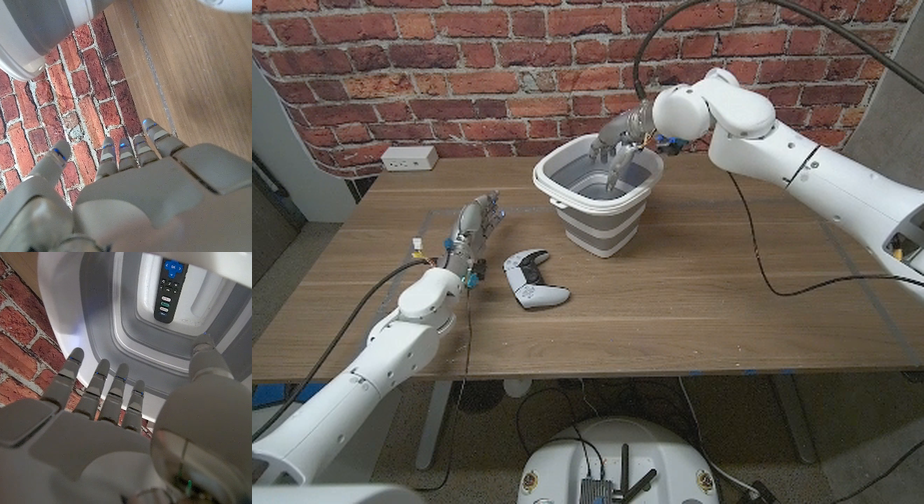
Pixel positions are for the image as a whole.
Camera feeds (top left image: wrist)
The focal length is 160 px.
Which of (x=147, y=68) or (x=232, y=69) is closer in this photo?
(x=232, y=69)

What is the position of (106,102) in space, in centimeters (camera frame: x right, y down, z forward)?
(-7.5, -7.7, 55.4)

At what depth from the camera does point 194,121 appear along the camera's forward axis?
0.218 metres

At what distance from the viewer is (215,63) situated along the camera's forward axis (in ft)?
0.502

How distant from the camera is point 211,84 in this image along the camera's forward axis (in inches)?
6.52

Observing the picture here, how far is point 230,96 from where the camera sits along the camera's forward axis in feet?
0.489

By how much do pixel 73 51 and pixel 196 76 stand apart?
512mm

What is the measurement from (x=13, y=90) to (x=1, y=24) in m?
0.502

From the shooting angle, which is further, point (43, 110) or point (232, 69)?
point (43, 110)

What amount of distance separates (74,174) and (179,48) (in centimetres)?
49.1

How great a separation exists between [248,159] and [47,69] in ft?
1.999

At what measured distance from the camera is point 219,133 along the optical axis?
17.8 centimetres

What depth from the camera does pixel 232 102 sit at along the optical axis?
0.149 m

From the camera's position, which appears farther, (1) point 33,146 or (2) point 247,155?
(1) point 33,146

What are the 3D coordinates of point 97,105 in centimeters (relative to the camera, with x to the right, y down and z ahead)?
(-10.5, -6.8, 55.2)

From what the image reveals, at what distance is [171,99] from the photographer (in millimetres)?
258

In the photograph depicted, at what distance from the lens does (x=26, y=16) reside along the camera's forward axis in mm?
148
